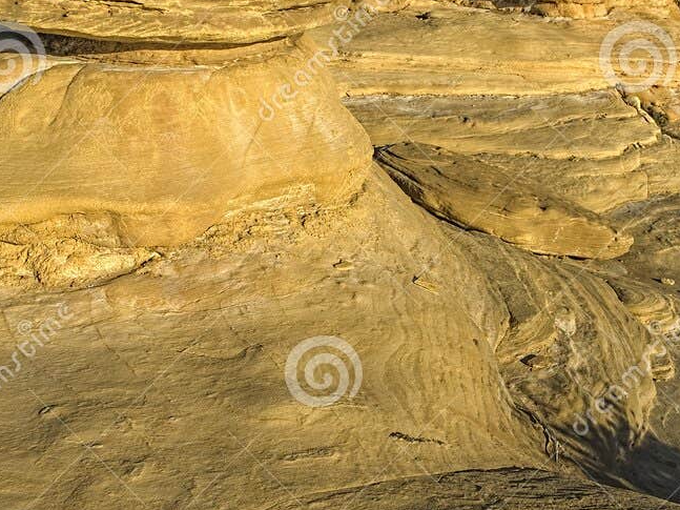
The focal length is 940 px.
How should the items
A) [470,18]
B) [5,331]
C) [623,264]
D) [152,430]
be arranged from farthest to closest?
[470,18]
[623,264]
[5,331]
[152,430]

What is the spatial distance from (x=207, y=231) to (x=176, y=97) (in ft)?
2.56

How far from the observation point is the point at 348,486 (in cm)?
386

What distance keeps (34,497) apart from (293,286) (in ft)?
6.66

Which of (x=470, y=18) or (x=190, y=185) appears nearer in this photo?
(x=190, y=185)

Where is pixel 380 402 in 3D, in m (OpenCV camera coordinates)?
(0.21, 0.71, 4.57)

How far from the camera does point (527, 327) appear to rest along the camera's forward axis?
631cm

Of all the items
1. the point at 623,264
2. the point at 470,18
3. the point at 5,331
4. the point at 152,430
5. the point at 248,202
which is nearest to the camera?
the point at 152,430

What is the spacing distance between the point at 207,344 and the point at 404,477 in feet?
4.26

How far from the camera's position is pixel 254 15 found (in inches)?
226

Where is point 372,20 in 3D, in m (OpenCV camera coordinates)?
(0.47, -3.20, 12.88)

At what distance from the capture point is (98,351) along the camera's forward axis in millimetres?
4696

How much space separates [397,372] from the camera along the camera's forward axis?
4895mm

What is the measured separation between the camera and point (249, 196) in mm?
5676

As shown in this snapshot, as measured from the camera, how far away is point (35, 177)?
533 cm

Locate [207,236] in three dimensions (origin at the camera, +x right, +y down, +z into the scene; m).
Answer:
(-0.73, -0.11, 5.53)

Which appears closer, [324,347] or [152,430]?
[152,430]

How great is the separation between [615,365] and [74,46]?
4.10 metres

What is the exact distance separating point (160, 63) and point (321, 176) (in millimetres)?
1135

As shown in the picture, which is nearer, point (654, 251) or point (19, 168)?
point (19, 168)

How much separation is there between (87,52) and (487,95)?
22.9 ft

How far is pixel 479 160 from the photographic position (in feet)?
32.1

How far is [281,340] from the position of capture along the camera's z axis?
4884mm
